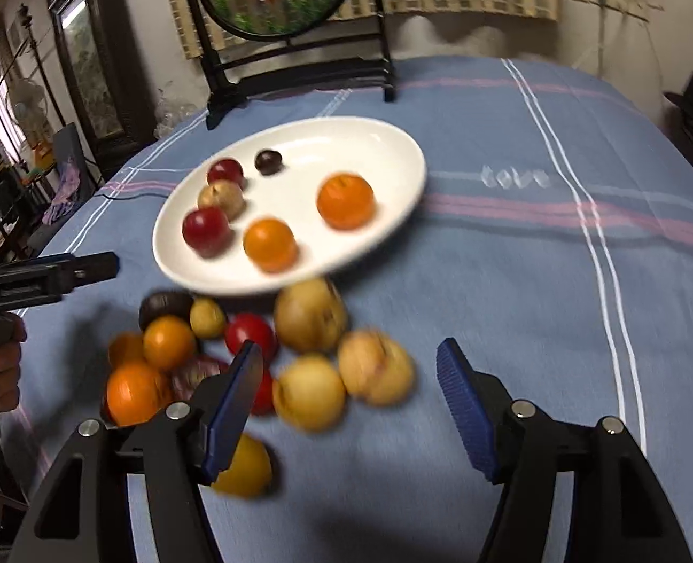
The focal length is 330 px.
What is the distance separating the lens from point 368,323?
20.2 centimetres

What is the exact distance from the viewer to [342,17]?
0.779 m

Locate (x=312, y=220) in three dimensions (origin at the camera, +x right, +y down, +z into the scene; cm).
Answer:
(-2.9, -5.2, 27.4)

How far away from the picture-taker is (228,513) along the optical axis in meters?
0.135

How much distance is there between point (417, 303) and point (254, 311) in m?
0.111

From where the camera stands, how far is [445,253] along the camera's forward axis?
8.89 inches

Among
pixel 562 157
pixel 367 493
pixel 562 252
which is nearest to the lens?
pixel 367 493

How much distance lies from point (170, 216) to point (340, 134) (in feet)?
0.663

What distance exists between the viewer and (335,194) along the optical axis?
238 mm

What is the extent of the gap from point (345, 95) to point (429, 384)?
506 millimetres

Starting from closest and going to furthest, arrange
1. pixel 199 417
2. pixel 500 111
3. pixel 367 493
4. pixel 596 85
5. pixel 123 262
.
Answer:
pixel 199 417
pixel 367 493
pixel 123 262
pixel 500 111
pixel 596 85

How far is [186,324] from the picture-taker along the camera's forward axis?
0.677ft

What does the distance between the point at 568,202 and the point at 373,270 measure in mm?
176

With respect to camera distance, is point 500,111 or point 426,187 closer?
point 426,187

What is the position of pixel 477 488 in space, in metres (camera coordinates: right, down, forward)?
(0.061, 0.100, 0.125)

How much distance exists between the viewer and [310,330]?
0.562 ft

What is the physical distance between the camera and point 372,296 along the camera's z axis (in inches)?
8.45

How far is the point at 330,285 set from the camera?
185mm

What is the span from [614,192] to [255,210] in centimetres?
34.4

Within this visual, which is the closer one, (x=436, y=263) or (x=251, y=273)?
(x=436, y=263)

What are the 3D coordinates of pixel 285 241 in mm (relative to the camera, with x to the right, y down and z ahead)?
(-41, -27, 220)

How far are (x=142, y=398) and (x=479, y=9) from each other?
1189 mm

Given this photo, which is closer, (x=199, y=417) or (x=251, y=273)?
(x=199, y=417)
